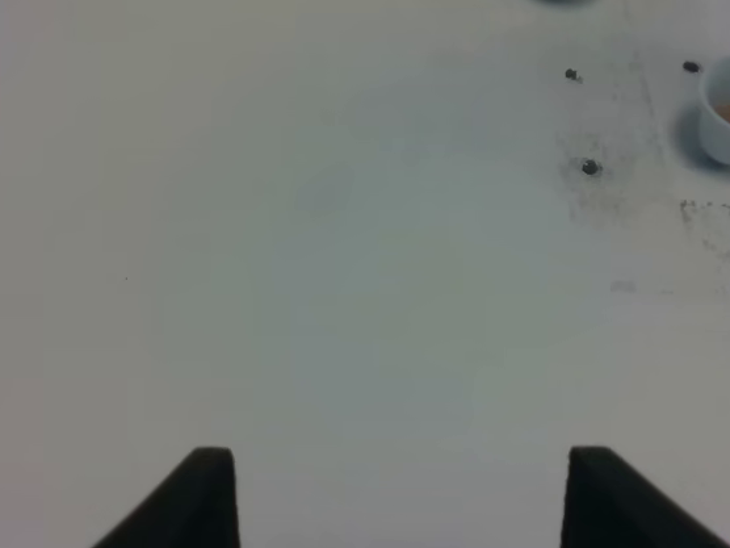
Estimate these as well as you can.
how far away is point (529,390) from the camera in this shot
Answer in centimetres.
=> 37.5 centimetres.
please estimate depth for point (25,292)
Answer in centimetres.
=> I'd estimate 39.9 centimetres.
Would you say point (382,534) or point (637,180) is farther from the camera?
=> Point (637,180) is further away.
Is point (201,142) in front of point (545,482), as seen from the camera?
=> no
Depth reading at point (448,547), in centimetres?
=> Close to 33.4 centimetres.
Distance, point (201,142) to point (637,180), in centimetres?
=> Estimated: 24.7 centimetres.
